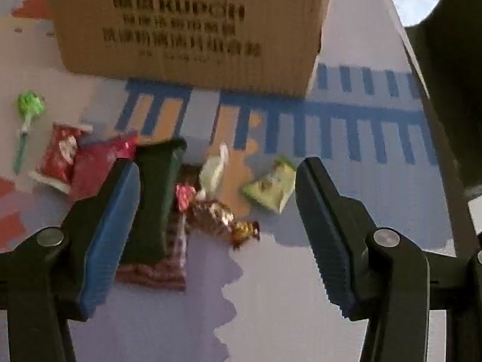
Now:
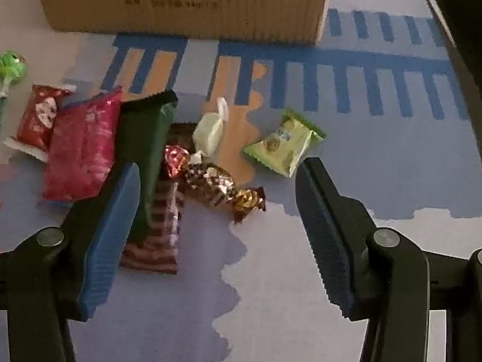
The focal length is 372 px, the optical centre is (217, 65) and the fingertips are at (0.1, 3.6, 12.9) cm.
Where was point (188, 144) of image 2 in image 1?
[194, 182]
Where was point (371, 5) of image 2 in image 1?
[356, 60]
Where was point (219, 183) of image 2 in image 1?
[221, 216]
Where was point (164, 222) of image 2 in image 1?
[174, 248]
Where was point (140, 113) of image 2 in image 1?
[154, 156]
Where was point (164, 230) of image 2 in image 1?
[174, 254]
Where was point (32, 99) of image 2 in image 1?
[54, 137]
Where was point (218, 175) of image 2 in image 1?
[220, 210]
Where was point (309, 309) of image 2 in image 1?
[300, 324]
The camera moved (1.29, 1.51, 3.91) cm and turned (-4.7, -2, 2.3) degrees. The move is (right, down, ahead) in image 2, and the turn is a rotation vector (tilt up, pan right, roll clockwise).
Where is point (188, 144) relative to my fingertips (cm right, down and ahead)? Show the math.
In image 1: (194, 182)
Lens distortion: small
With the camera's turn undone = (194, 182) rotated by (4.7, 2, -2.3) degrees = (211, 150)
Parallax in x = 211 - 188 = 23 px
Pixels from centre = 211 - 217 = -6 px
Depth = (focal length · move right - pixels from centre · move ahead) / parallax = (372 · 1.29 - (-6) · 3.91) / 23 = (479.88 - (-23.46)) / 23 = 503.34 / 23 = 21.9 cm
Right of the camera = (x - centre x) · depth / focal length = (188 - 217) · 21.9 / 372 = -1.7 cm
Down from the camera = (y - centre y) · depth / focal length = (144 - 65) · 21.9 / 372 = 4.7 cm
From the fingertips = (right, down, depth) - fingertips = (-1.7, 4.7, 21.9) - (0.1, 3.6, 12.9) = (-1.8, 1.1, 9.0) cm
If I closed now, would that point be between the fingertips? no
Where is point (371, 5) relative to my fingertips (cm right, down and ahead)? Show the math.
In image 1: (356, 60)
Lens distortion: too large to triangulate
Depth ≈ 32.1 cm
Right of the camera ≈ 14.2 cm
Down from the camera ≈ -5.5 cm
From the fingertips = (right, down, depth) - fingertips = (14.2, -5.5, 32.1) - (0.1, 3.6, 12.9) = (14.1, -9.1, 19.2) cm
If I closed now, would that point be between the fingertips? no
